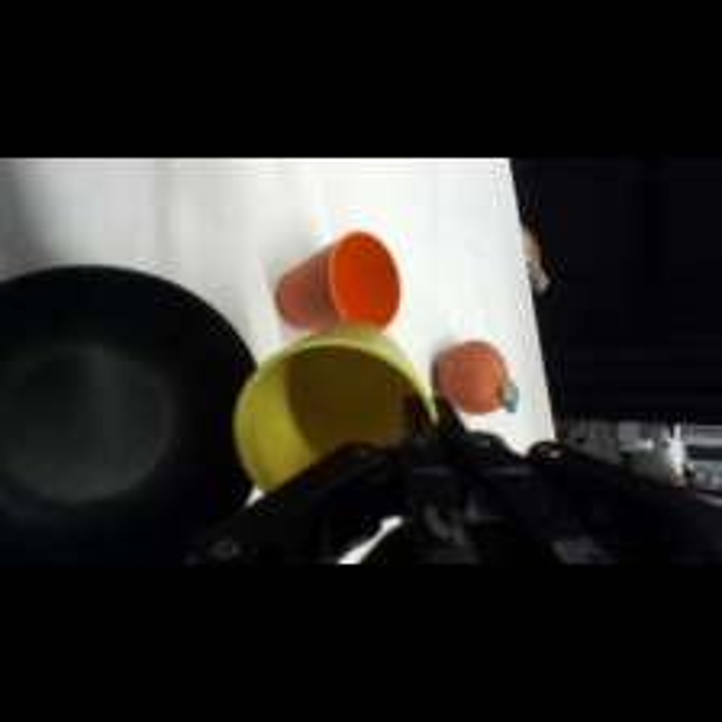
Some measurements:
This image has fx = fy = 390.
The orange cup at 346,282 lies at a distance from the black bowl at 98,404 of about 22 centimeters.
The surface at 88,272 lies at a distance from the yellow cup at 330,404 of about 14 centimeters.
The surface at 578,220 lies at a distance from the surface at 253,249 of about 108 centimeters.
